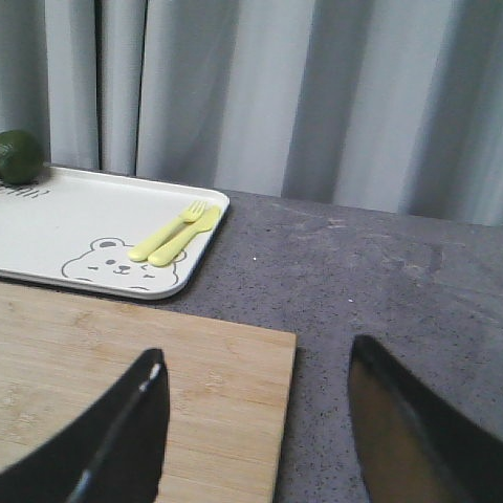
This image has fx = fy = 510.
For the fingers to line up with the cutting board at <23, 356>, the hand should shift 16.9 cm left.
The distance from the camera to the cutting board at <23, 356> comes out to 37.4 cm.
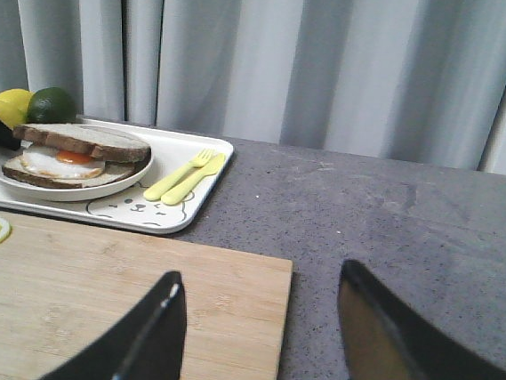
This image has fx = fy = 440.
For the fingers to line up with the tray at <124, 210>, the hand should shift 15.9 cm left.
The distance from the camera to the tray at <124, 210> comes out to 50.6 cm.
